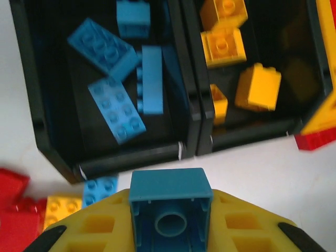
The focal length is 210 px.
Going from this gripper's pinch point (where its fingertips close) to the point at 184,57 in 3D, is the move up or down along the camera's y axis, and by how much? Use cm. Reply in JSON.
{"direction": "up", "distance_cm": 8.6}

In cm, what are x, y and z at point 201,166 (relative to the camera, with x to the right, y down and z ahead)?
(3.8, 4.7, 23.9)

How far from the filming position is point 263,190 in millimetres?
249

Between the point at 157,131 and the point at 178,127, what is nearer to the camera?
the point at 178,127

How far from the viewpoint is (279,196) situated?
0.252 metres

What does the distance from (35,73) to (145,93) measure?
0.291 ft

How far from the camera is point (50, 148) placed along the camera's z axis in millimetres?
144

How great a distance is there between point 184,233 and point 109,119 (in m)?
0.142

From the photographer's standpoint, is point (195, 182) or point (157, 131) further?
point (157, 131)

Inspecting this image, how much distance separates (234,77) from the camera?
24.3 centimetres

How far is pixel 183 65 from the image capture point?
0.514 feet

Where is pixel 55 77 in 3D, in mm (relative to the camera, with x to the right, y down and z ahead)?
(-97, -41, 175)

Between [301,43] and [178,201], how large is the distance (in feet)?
0.618

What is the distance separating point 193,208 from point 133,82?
169 millimetres

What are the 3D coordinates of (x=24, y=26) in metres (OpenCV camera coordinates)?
(-0.100, -0.069, 0.143)

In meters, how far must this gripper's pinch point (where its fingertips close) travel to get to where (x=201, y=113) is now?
0.083

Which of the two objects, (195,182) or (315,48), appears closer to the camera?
(195,182)

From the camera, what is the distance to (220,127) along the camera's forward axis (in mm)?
217

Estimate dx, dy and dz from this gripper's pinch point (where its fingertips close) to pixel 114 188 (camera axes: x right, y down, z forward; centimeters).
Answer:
(-5.5, 2.8, 11.2)

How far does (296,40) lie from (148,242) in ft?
0.686

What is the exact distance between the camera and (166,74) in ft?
0.658

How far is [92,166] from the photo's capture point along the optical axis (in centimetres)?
18.2

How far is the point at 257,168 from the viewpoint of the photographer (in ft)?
0.816

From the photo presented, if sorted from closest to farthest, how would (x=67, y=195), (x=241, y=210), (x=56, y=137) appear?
(x=241, y=210), (x=56, y=137), (x=67, y=195)

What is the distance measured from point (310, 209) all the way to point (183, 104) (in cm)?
22.6

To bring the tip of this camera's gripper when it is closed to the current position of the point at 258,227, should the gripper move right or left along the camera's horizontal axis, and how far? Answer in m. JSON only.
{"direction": "right", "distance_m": 0.027}

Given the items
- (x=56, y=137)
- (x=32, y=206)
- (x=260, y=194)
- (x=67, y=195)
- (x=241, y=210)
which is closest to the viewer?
(x=241, y=210)
